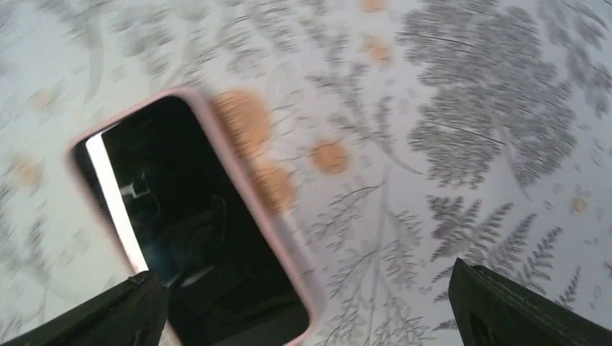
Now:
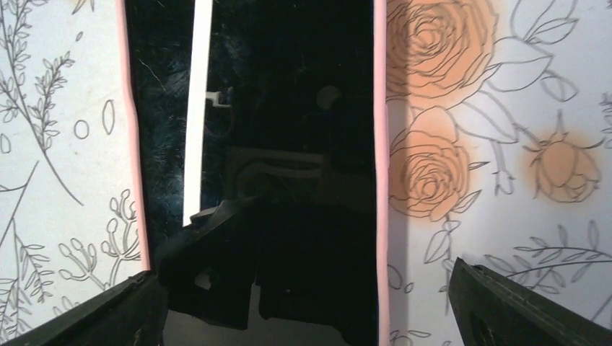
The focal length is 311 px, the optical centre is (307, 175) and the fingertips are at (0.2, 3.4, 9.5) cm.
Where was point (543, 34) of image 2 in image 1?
[287, 103]
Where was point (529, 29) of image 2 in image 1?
[279, 103]
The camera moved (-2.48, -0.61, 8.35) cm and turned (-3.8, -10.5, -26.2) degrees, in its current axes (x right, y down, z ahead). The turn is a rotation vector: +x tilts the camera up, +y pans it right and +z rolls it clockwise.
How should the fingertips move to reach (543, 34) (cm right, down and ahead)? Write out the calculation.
In image 1: (287, 103)
Lens distortion: small
Without the rotation = (287, 103) rotated by (3.8, 10.5, 26.2) degrees = (382, 92)
Parallax in x = 382 - 543 = -161 px
Pixels from centre = 382 - 307 = 75 px
Depth = (focal length * move right - pixels from centre * move ahead) / parallax = (311 * (-2.48) - 75 * 8.35) / (-161) = (-771.28 - 626.25) / (-161) = -1397.53 / (-161) = 8.7 cm
Right of the camera = (x - centre x) * depth / focal length = (543 - 307) * 8.7 / 311 = 6.6 cm
Down from the camera = (y - centre y) * depth / focal length = (34 - 175) * 8.7 / 311 = -3.9 cm
Offset = (right, down, depth) - fingertips = (6.6, -3.9, 8.7) - (0.2, 3.4, 9.5) = (6.4, -7.3, -0.8) cm
Between the fingers? no
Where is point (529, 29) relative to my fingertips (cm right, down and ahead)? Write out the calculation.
In image 1: (279, 103)
Lens distortion: small
Without the rotation = (279, 103) rotated by (3.8, 10.5, 26.2) degrees = (375, 89)
Parallax in x = 375 - 529 = -154 px
Pixels from centre = 375 - 307 = 68 px
Depth = (focal length * move right - pixels from centre * move ahead) / parallax = (311 * (-2.48) - 68 * 8.35) / (-154) = (-771.28 - 567.8) / (-154) = -1339.08 / (-154) = 8.7 cm
Right of the camera = (x - centre x) * depth / focal length = (529 - 307) * 8.7 / 311 = 6.2 cm
Down from the camera = (y - centre y) * depth / focal length = (29 - 175) * 8.7 / 311 = -4.1 cm
Offset = (right, down, depth) - fingertips = (6.2, -4.1, 8.7) - (0.2, 3.4, 9.5) = (6.0, -7.5, -0.8) cm
Between the fingers? no
